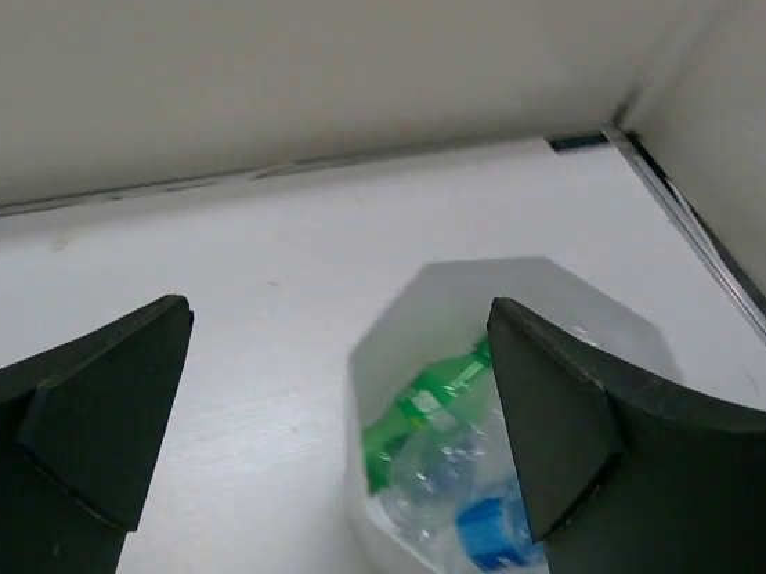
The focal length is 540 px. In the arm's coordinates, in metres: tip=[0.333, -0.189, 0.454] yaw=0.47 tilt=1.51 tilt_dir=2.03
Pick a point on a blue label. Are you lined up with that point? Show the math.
Blue label: at (484, 526)
Spot straight below the gripper: (280, 539)
Gap right in the image: about 0.130 m
Gap up in the image: about -0.013 m, after correcting for the viewing angle (in raw pixels, the point is above the landing spot)
Image right, in the arm's axes = (cos(yaw), sin(yaw)) = (cos(0.47), sin(0.47)) = (0.892, 0.453)
Image up, in the arm's axes = (-sin(yaw), cos(yaw)) = (-0.453, 0.892)
Move = gap right * image right + gap up * image up = 0.130 * (0.892, 0.453) + (-0.013) * (-0.453, 0.892) = (0.122, 0.047) m
Goal = tip + move = (0.333, -0.189) + (0.122, 0.047) = (0.455, -0.142) m
Distance to move = sqrt(0.122^2 + 0.047^2) = 0.131 m
Lined up (within 0.02 m)? 0.131 >= 0.02, so no
